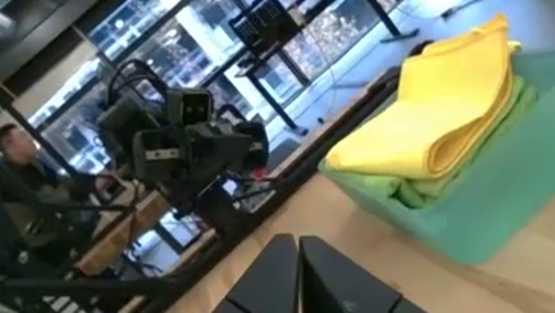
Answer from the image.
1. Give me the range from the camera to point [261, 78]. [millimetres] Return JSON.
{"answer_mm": 4330}
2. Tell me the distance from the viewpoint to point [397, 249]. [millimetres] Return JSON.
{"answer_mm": 460}
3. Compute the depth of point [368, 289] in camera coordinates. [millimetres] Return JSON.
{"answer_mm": 78}
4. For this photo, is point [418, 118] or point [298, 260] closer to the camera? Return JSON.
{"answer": "point [298, 260]"}
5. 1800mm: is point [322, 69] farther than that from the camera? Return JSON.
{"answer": true}
